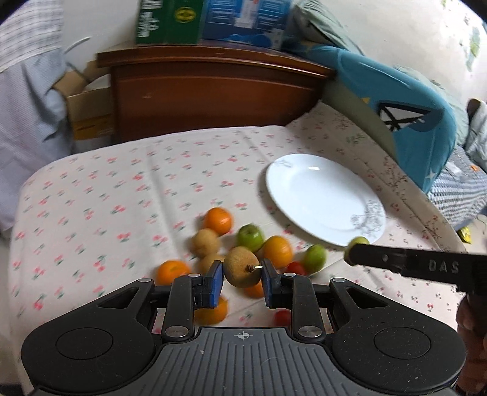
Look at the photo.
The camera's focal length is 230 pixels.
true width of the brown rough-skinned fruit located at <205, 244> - 2.9 cm
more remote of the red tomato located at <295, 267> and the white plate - The white plate
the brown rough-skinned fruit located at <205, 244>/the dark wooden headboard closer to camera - The brown rough-skinned fruit
